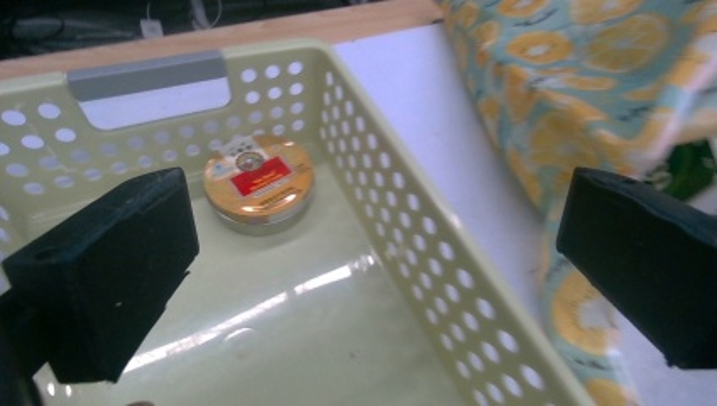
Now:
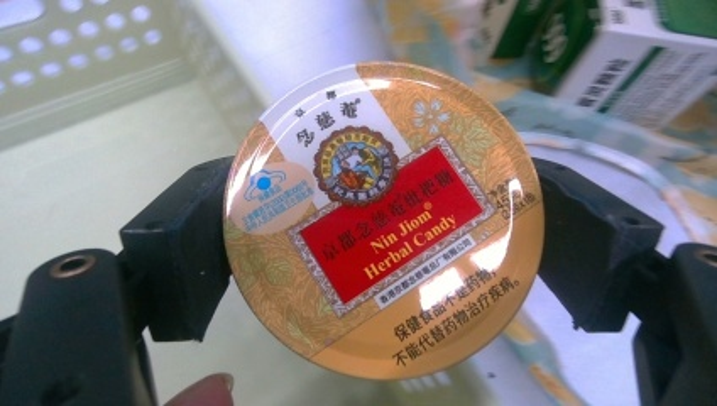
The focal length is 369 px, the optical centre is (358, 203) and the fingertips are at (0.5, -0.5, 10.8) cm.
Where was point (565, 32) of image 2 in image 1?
[668, 170]
